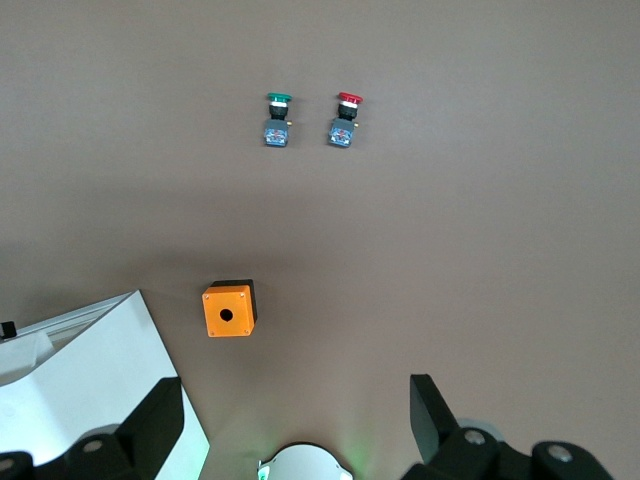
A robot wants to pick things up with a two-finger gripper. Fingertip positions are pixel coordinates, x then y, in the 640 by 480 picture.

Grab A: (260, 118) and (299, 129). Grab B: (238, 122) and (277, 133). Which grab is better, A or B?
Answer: A

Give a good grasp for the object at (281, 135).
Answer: [[262, 118], [297, 123]]

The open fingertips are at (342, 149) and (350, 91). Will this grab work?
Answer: Yes

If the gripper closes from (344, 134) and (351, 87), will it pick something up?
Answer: No

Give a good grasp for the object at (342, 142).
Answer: [[328, 116], [361, 125]]

